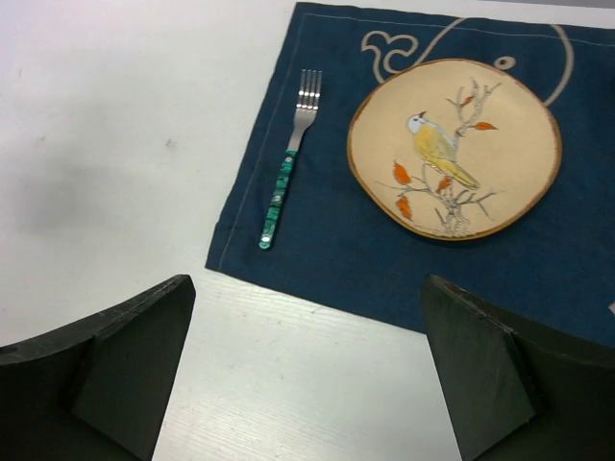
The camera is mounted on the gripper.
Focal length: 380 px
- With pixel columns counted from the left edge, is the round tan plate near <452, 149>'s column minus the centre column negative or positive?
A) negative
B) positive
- B
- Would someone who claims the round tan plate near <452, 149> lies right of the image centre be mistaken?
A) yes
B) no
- B
